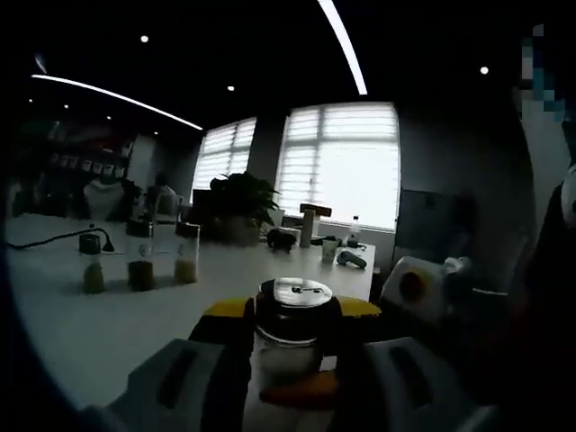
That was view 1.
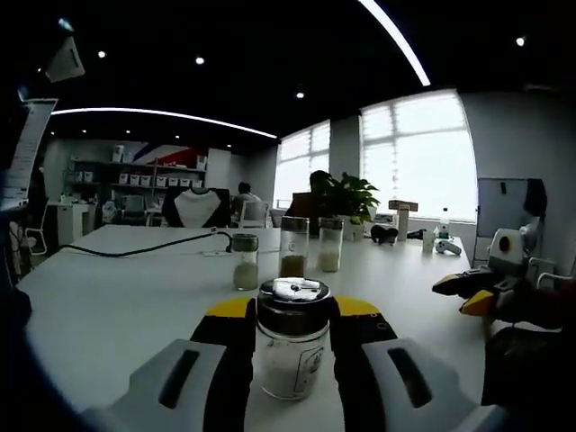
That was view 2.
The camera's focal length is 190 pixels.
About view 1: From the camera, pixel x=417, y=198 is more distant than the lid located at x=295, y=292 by 154.5 cm.
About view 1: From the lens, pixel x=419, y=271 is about 12.5 cm away.
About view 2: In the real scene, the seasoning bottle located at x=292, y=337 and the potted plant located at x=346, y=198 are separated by 92.6 cm, point to point.
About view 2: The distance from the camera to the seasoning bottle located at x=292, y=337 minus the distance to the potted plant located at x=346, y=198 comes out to -87.0 cm.
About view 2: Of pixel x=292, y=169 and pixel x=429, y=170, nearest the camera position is pixel x=429, y=170.
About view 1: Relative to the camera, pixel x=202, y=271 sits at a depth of 42.5 cm.
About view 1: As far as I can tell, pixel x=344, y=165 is 235.2 cm from the camera.
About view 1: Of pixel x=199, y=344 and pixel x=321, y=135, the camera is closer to pixel x=199, y=344.
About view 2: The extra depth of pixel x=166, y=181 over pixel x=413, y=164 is 187.4 cm.
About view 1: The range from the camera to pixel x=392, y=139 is 204.4 cm.
